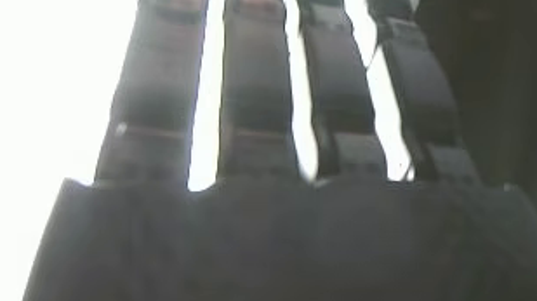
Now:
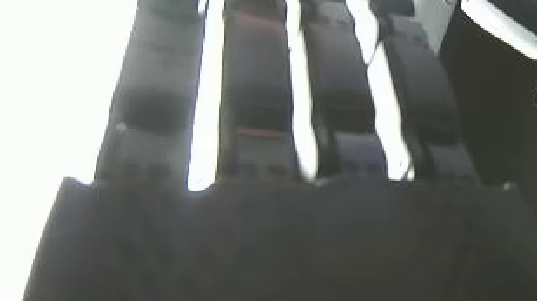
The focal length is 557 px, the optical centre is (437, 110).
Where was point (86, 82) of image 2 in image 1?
[45, 20]
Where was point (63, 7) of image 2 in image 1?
out of view
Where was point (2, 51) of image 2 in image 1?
out of view
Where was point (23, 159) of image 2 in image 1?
out of view
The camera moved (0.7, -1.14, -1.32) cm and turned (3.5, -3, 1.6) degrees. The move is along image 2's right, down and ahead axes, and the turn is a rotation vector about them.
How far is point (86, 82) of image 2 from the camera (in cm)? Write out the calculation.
Match in image 1: (45, 20)
Lens distortion: too large to triangulate
Depth ≈ 42.1 cm
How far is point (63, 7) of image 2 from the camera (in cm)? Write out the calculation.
Match in image 1: out of view, so can't triangulate
Depth ≈ 38.9 cm
